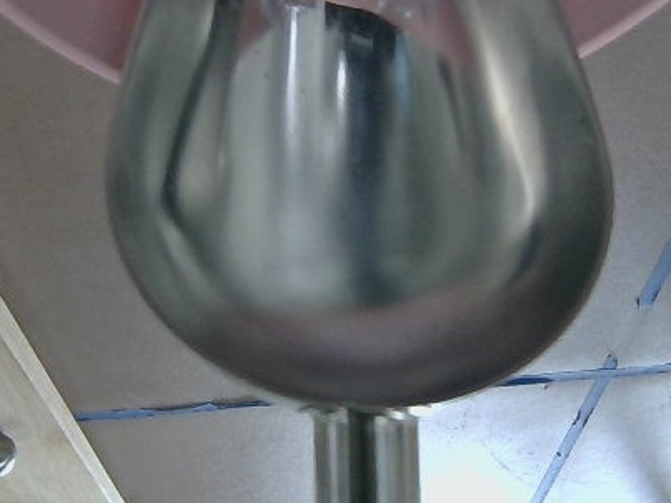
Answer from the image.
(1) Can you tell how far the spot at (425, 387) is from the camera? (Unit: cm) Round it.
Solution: 10
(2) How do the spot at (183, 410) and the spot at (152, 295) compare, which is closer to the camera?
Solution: spot at (152, 295)
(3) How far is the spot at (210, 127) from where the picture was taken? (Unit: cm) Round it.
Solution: 10
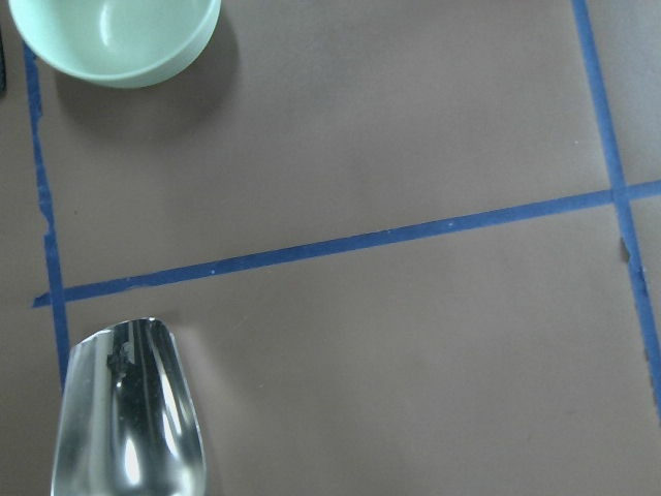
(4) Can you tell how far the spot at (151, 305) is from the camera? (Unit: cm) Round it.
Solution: 34
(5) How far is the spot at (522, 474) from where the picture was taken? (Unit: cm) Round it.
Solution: 32
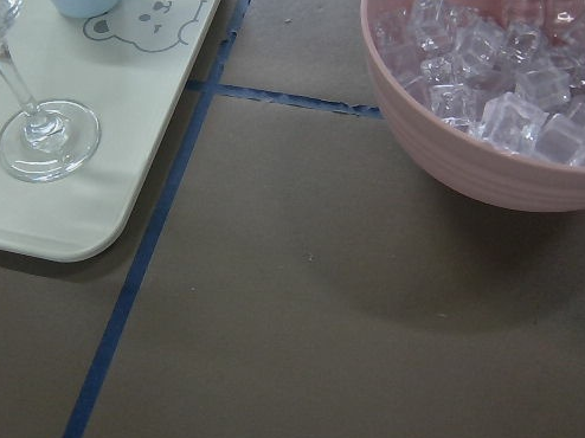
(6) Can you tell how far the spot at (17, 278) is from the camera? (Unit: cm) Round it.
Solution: 32
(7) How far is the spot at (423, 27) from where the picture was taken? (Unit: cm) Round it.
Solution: 32
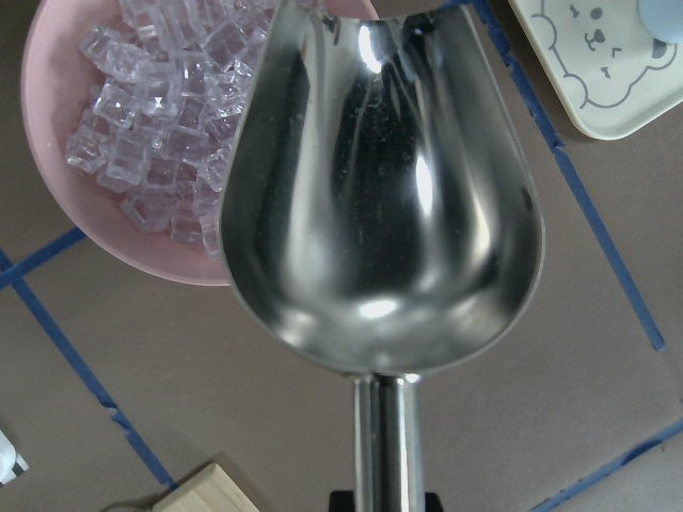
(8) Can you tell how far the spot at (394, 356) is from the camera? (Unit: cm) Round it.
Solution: 11
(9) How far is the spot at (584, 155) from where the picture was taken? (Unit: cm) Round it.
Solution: 38
